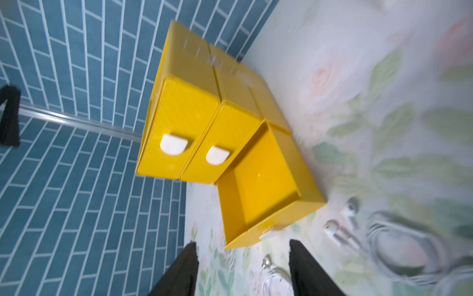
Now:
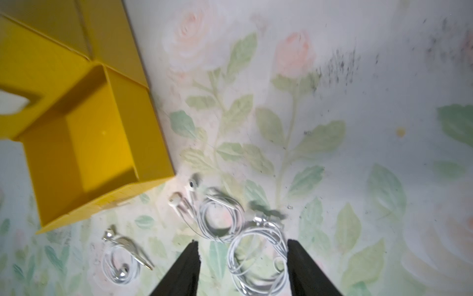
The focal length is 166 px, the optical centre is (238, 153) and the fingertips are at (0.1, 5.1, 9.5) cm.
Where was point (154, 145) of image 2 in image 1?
[305, 174]
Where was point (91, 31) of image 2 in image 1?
[259, 104]
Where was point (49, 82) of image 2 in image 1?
[240, 139]
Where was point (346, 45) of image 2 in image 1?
out of view
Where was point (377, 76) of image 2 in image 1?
out of view
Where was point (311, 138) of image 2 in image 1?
out of view
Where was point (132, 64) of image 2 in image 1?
[280, 119]
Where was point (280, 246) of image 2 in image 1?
out of view
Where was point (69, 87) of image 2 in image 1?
[247, 141]
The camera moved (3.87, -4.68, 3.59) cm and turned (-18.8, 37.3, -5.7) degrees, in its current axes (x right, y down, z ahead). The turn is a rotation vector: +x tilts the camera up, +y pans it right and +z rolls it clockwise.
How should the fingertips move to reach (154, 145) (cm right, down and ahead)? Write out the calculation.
In image 1: (305, 174)
Lens distortion: small
Without the rotation = (305, 174) rotated by (18.8, -37.3, 5.7) degrees = (192, 118)
Parallax in x = 192 − 154 = 38 px
Pixels from centre = 192 − 238 = -46 px
Depth = (focal length × move right − pixels from centre × move ahead) / parallax = (166 × 3.87 − (-46) × 3.59) / 38 = (642.42 − (-165.14)) / 38 = 807.56 / 38 = 21.3 cm
Right of the camera = (x − centre x) × depth / focal length = (154 − 238) × 21.3 / 166 = -10.8 cm
Down from the camera = (y − centre y) × depth / focal length = (145 − 153) × 21.3 / 166 = -1.0 cm
From the fingertips = (right, down, depth) − fingertips = (-10.8, -1.0, 21.3) − (0.1, 5.1, 9.5) = (-10.9, -6.1, 11.8) cm
Between the fingers? no
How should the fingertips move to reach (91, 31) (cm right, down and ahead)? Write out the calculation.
In image 1: (259, 104)
Lens distortion: small
Without the rotation = (259, 104) rotated by (18.8, -37.3, 5.7) degrees = (144, 17)
Parallax in x = 144 − 91 = 53 px
Pixels from centre = 144 − 238 = -94 px
Depth = (focal length × move right − pixels from centre × move ahead) / parallax = (166 × 3.87 − (-94) × 3.59) / 53 = (642.42 − (-337.46)) / 53 = 979.88 / 53 = 18.5 cm
Right of the camera ≈ -16.5 cm
Down from the camera ≈ -12.6 cm
From the fingertips = (right, down, depth) − fingertips = (-16.5, -12.6, 18.5) − (0.1, 5.1, 9.5) = (-16.6, -17.7, 9.0) cm
Between the fingers? no
